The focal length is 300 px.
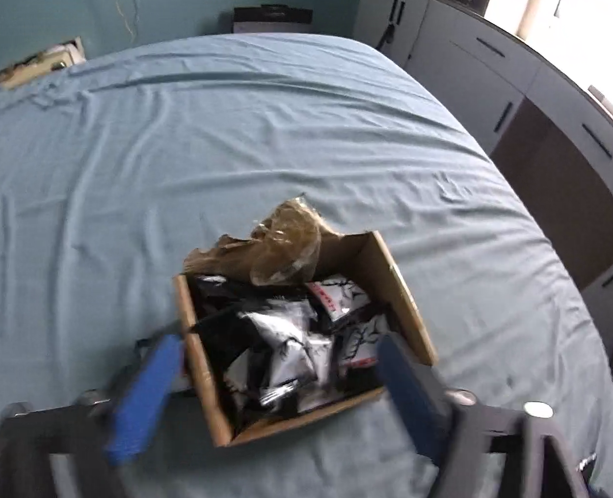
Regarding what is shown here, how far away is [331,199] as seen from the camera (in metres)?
0.388

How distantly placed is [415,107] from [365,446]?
2.062 feet

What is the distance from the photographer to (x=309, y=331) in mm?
233

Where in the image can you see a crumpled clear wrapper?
[286, 242]

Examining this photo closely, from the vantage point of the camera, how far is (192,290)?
220mm

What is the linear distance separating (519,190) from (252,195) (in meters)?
1.480

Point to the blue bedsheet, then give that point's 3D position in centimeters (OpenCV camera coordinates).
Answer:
[232, 129], at (-11.2, -18.7, 43.9)

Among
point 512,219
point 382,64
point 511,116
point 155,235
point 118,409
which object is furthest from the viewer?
point 511,116

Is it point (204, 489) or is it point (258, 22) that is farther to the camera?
point (258, 22)

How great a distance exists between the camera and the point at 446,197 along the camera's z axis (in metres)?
0.435

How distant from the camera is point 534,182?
1.140 metres

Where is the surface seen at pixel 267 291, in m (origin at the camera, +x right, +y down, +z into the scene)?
(-0.032, 0.035, 0.246)

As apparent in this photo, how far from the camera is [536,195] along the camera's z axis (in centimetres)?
114.8

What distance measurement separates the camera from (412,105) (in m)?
0.585

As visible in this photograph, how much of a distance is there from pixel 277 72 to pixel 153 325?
0.559 m

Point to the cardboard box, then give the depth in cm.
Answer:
(404, 291), 24.3 cm

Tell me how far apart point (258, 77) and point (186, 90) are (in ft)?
0.497

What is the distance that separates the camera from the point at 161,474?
188mm

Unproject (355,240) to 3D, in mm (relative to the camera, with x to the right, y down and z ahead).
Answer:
(44, -7, 271)

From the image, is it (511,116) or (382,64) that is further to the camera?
(511,116)
